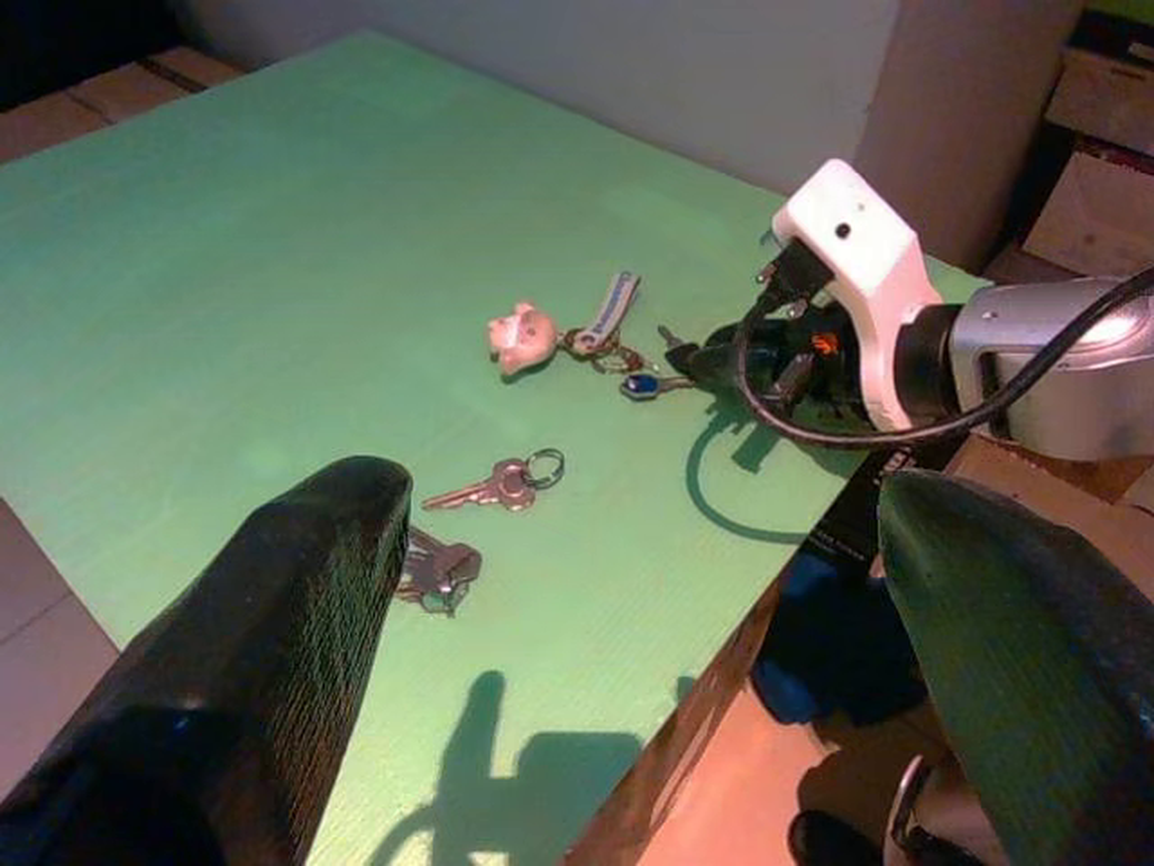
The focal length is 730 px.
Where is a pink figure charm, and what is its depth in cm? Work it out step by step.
Position in the image: (523, 338)
Edge pixels: (492, 351), (552, 321)
Apparent size = sqrt((552 - 492)^2 + (351 - 321)^2) = 67 px
Physical size: about 3.5 cm
Distance = focal length * physical size / apparent size = 730 * 3.5 / 67 = 38.1 cm
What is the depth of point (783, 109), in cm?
47.1
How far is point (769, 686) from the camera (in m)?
0.802
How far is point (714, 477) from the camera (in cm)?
35.6
